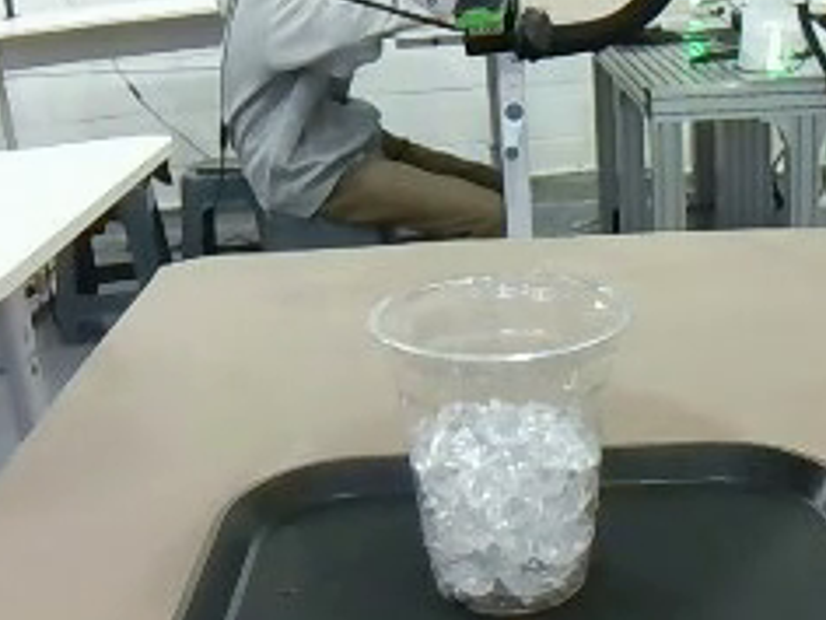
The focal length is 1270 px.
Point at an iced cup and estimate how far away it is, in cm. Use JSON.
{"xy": [498, 366], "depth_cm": 40.3}
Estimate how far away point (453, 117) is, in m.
3.782
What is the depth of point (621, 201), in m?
2.769
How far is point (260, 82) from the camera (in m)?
2.424
